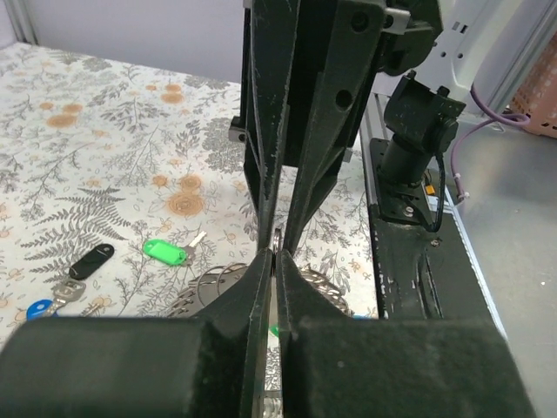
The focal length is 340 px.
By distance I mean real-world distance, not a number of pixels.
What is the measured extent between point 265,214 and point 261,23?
0.083 metres

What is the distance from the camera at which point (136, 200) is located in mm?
409

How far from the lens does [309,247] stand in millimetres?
395

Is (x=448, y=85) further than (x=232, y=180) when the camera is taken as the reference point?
No

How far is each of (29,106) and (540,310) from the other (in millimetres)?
747

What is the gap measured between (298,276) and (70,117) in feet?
1.792

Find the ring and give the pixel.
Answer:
(277, 239)

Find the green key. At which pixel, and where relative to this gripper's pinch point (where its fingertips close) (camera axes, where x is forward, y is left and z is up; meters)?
(165, 252), offset (0.206, 0.117, -0.022)

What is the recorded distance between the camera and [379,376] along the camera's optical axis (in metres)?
0.031

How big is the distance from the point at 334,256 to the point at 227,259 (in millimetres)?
122

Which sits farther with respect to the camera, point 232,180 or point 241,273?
point 232,180

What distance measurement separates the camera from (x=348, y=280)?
368 mm

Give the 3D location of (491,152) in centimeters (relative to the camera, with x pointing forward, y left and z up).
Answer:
(61.7, -38.8, 11.1)

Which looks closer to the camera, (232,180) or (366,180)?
(232,180)

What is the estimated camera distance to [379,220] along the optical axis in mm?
443

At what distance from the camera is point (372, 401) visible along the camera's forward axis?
30 mm

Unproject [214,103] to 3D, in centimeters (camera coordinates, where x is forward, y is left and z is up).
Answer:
(61.2, 12.0, 19.9)

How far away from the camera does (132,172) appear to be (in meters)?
0.444

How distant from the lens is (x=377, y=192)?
0.480m
